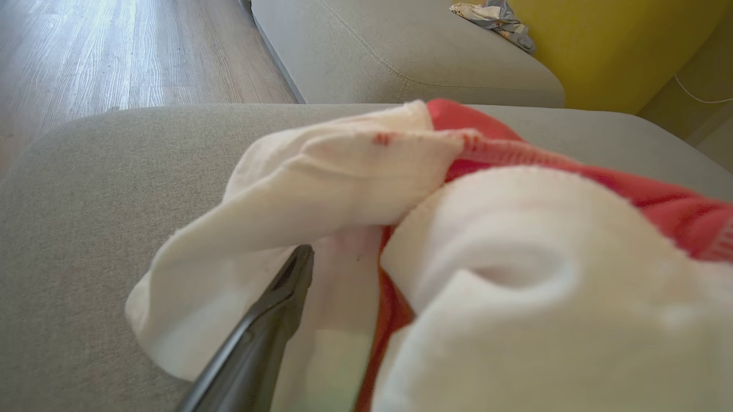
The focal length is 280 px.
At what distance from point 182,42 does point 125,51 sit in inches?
7.76

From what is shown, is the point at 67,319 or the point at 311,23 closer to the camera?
the point at 67,319

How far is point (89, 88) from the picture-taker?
0.75 m

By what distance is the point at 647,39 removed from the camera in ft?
1.75

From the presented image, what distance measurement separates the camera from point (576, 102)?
2.124ft

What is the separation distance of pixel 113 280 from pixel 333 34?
0.58 meters

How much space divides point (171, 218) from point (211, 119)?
11.8 centimetres

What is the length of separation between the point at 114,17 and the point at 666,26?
1.71m

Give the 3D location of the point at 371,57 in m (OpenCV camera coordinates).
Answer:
(0.012, -0.257, 0.491)

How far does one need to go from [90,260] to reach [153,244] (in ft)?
0.11

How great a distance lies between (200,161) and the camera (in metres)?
0.21

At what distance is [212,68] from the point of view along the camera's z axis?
3.134 feet

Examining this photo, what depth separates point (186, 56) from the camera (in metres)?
0.97

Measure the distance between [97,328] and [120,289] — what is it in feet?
0.07

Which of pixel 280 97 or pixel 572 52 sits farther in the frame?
pixel 280 97

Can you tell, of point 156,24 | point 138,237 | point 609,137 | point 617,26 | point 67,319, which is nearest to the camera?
point 67,319

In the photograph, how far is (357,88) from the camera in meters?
0.53

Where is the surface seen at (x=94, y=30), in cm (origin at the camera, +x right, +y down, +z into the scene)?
(-96.5, -63.0, 96.8)

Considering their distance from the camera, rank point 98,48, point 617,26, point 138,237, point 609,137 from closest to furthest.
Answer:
point 138,237 < point 609,137 < point 617,26 < point 98,48

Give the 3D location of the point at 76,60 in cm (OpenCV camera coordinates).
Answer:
(-88.0, -44.4, 82.9)

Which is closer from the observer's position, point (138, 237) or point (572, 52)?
point (138, 237)

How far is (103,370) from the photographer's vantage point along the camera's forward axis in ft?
0.40

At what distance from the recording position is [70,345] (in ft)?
0.42
